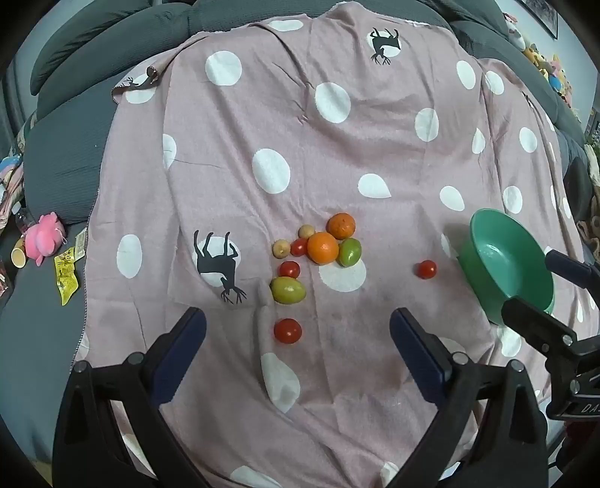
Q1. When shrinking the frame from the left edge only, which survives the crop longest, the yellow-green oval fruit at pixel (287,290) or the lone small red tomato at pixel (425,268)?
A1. the lone small red tomato

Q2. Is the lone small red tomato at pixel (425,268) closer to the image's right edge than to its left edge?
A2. yes

